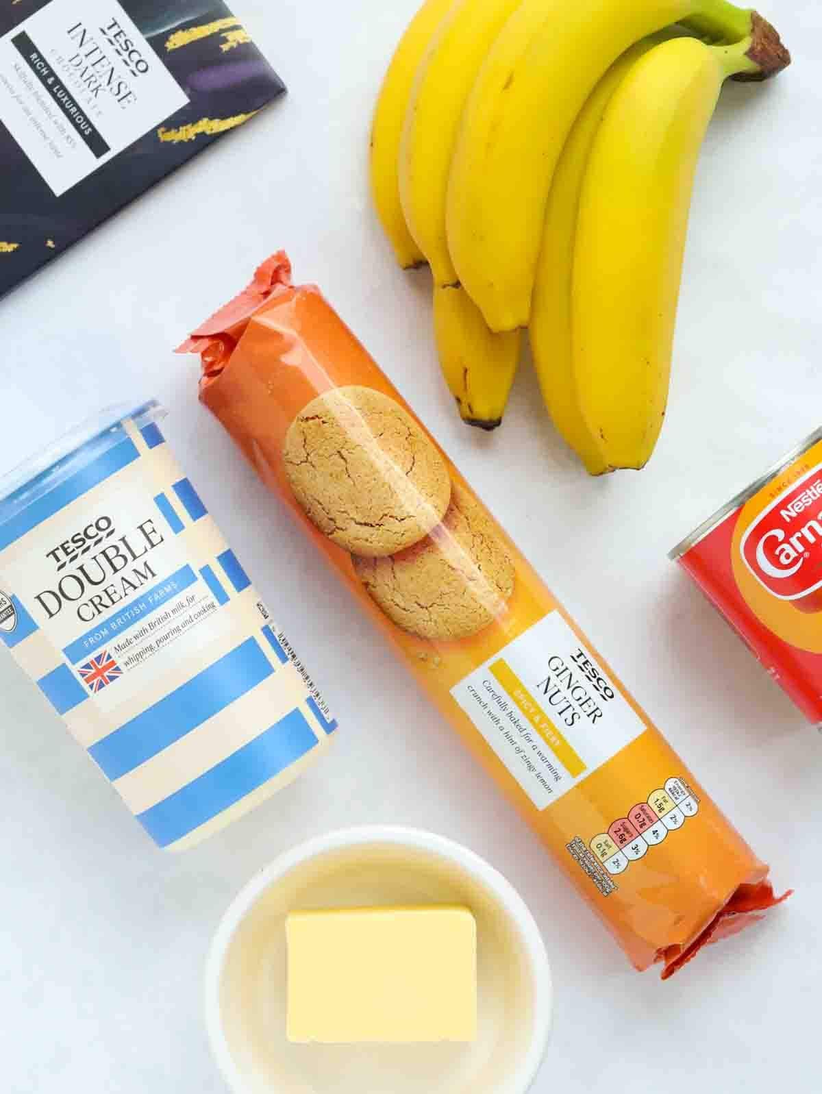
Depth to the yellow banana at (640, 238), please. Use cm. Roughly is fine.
Looks like 43 centimetres.
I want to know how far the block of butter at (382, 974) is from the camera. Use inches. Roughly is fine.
It's roughly 17 inches from the lens.
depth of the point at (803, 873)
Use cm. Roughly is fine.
About 50 centimetres from the camera.
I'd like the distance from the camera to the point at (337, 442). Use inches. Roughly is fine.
About 17 inches.
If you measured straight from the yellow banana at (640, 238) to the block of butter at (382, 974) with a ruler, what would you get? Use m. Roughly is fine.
Straight line: 0.24 metres.
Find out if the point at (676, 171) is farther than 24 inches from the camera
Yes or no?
No
